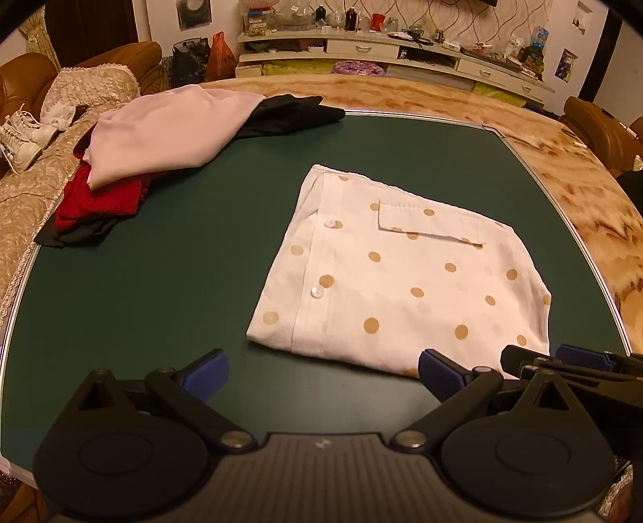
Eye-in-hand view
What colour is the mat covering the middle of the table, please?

Dark green

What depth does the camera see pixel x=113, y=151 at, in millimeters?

304

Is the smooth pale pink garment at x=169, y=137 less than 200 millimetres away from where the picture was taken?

No.

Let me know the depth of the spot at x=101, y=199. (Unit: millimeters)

303

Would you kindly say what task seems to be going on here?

A robot or hand-held gripper seems to be folding clothes on a table.

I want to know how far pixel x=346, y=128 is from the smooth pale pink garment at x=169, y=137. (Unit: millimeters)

281

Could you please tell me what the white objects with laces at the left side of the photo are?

A pair of shoes

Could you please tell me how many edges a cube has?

Twelve

